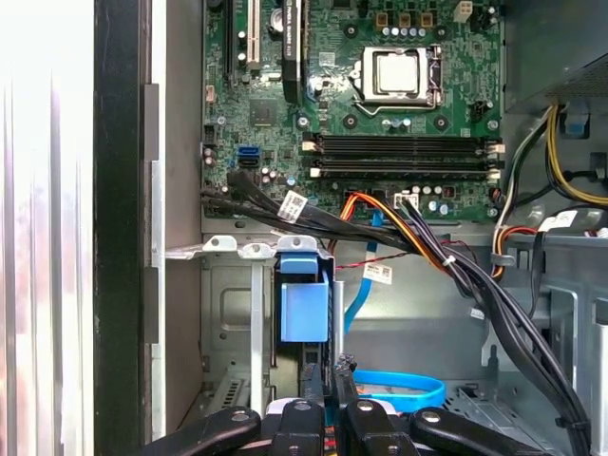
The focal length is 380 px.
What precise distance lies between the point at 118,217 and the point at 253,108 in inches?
7.31

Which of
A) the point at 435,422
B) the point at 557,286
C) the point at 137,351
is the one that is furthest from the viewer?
the point at 557,286

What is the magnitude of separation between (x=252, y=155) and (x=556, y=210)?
0.857 feet

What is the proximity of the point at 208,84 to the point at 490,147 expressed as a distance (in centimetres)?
23.1

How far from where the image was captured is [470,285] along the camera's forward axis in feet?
0.82

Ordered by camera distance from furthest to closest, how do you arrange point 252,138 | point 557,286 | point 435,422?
point 252,138, point 557,286, point 435,422

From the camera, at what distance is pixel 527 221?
12.57 inches

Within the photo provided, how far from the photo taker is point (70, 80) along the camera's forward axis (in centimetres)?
32.2

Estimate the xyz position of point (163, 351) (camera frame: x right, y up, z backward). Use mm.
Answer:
(-58, -50, -158)

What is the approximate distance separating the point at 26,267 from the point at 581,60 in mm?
444

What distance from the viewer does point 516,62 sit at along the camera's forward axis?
0.30 metres

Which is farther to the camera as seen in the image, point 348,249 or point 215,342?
point 215,342

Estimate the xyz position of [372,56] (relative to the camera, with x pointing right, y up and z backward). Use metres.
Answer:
(0.057, 0.144, -0.304)

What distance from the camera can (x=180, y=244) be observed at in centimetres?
24.6

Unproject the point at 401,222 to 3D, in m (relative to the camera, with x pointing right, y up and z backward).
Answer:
(0.068, 0.007, -0.258)

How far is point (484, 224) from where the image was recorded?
321mm

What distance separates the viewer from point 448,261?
0.25 metres

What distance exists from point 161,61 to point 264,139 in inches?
6.01

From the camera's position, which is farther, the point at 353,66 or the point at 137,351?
the point at 353,66

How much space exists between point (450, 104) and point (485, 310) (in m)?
0.17

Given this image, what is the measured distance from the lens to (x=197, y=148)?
0.30 meters

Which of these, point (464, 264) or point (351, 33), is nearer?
point (464, 264)

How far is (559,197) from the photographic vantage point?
12.54 inches
